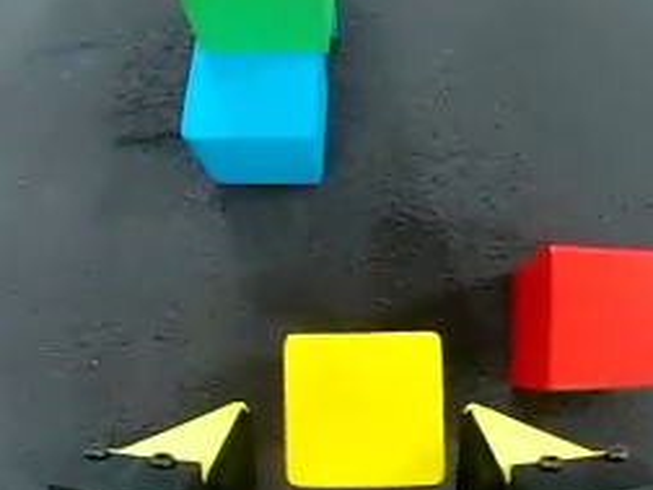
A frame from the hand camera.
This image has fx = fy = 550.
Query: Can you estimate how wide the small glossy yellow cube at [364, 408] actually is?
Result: Approximately 3.1 centimeters.
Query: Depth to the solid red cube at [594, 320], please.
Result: Approximately 10.7 centimeters.
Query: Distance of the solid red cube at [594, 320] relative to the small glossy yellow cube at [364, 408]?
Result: Approximately 5.2 centimeters.
